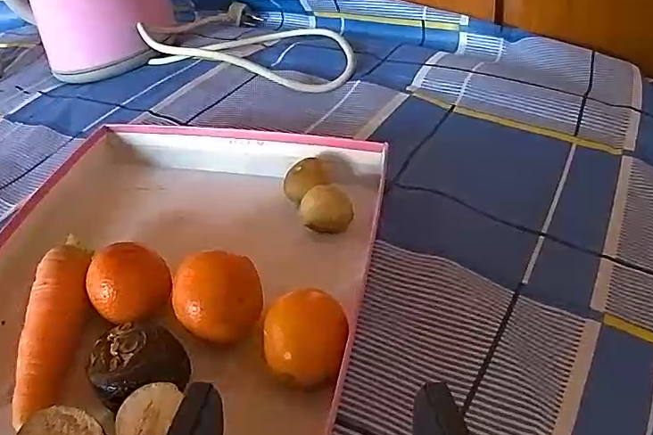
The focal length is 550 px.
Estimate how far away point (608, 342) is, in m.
0.230
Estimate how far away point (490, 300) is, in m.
0.250
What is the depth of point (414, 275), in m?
0.267
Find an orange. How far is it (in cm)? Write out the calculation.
Pixel: (306, 325)
Endpoints: (305, 289), (305, 388)
Span in the image = 388 − 289 = 99 px
Physical span ≈ 3.9 cm
Depth = focal length × physical span / span in the image = 550 × 3.9 / 99 = 21.7 cm
